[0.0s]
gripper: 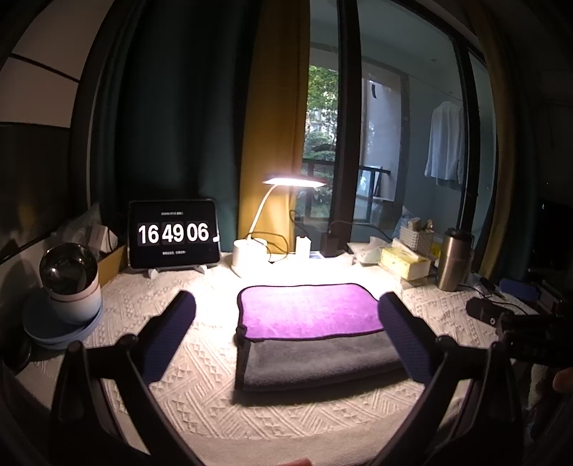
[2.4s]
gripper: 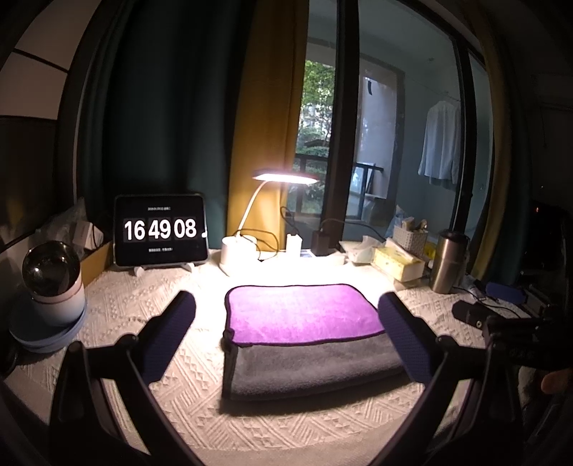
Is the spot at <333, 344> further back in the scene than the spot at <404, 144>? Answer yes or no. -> no
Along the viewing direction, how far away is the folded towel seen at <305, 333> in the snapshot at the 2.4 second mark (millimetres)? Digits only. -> 341
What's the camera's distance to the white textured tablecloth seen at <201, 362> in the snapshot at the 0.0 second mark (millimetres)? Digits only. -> 260
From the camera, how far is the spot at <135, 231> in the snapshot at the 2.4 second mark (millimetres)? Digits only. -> 448
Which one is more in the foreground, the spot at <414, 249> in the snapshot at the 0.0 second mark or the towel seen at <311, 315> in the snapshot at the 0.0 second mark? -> towel seen at <311, 315> in the snapshot at the 0.0 second mark
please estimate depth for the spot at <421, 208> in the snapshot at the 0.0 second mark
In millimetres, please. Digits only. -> 2096
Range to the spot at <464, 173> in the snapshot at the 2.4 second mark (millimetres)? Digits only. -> 885
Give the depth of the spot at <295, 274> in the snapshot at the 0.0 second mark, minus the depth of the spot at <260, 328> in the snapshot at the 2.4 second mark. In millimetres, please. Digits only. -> 232
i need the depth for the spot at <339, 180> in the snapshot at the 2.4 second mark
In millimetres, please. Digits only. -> 736
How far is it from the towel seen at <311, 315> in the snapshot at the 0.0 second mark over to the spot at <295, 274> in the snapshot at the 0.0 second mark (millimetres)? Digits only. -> 188
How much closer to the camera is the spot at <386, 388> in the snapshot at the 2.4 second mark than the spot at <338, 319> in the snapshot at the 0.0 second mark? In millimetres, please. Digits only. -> 160
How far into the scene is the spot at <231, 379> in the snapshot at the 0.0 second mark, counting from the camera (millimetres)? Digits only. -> 240
